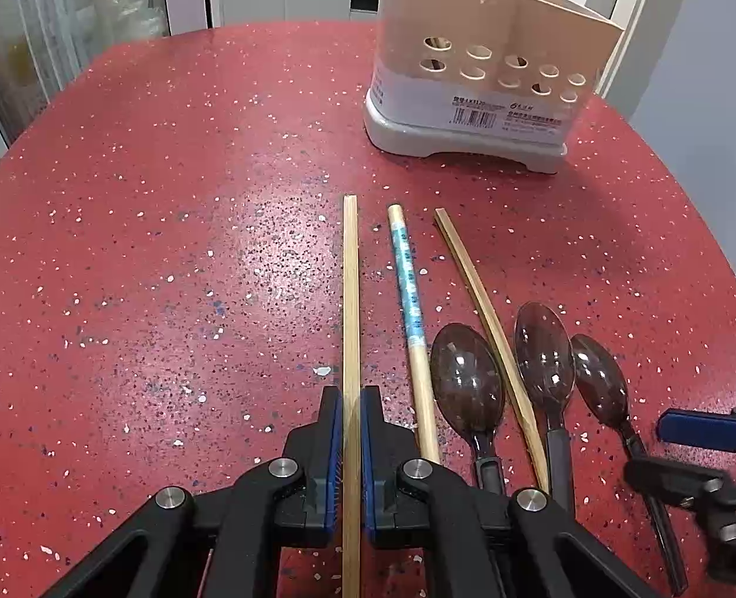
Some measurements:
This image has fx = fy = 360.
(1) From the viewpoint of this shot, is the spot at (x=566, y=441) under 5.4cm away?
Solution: no
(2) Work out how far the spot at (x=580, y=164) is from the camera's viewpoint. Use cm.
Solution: approximately 26.2cm
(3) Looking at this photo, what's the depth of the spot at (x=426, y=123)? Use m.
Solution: approximately 0.210m
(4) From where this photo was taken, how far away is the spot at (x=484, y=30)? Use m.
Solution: approximately 0.152m
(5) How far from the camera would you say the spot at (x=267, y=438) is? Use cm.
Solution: approximately 12.7cm
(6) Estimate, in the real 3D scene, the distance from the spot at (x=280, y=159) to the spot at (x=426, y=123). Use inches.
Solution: approximately 3.8in
